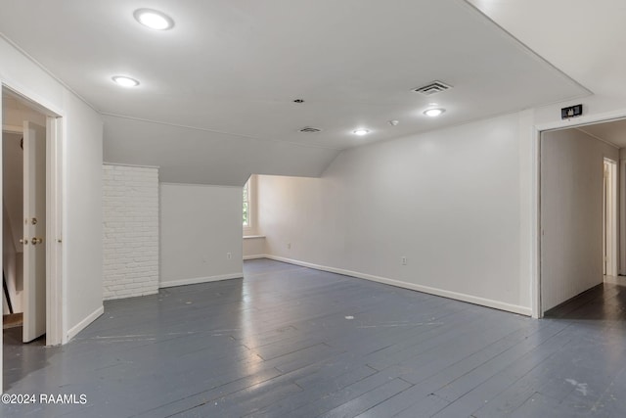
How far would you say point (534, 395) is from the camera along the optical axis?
2.14 meters

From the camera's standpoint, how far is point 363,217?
5.73 meters

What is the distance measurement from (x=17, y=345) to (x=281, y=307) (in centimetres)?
252

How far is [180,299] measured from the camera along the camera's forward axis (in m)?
4.54

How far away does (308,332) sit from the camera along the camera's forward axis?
3273 mm

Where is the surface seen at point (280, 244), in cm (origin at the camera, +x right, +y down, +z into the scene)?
(-77, 83, 781)

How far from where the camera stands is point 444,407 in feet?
6.65

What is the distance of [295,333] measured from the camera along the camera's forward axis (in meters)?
3.25

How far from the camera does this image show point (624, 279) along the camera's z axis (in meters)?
5.56

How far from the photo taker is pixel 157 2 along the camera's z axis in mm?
1753

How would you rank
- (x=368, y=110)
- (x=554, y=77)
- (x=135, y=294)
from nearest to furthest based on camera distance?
1. (x=554, y=77)
2. (x=368, y=110)
3. (x=135, y=294)

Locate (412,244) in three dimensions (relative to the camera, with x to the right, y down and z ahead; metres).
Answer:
(1.48, 0.53, 4.96)

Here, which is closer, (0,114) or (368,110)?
(0,114)

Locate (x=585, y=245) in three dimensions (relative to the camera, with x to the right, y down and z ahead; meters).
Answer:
(3.89, 0.52, 4.74)

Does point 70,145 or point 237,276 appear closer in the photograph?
point 70,145

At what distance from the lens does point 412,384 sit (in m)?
2.30

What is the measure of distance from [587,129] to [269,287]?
5045mm

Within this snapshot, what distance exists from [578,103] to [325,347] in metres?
3.46

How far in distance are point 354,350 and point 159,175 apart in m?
3.93

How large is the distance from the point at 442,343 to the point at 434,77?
2316 mm

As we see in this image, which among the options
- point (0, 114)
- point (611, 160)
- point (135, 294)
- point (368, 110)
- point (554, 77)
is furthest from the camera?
point (611, 160)

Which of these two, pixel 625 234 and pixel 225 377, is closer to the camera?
pixel 225 377

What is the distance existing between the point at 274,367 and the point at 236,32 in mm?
2366
